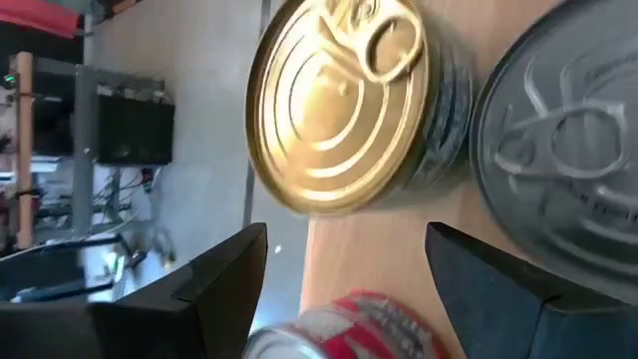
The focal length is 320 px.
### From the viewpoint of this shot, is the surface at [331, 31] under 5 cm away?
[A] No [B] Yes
[A]

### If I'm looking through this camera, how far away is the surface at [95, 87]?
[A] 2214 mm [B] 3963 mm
[A]

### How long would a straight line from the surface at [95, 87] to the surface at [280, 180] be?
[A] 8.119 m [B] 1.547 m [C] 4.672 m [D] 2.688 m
[D]

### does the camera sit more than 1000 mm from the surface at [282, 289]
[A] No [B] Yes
[B]

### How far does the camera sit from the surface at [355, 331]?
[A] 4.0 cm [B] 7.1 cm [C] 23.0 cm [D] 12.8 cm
[D]

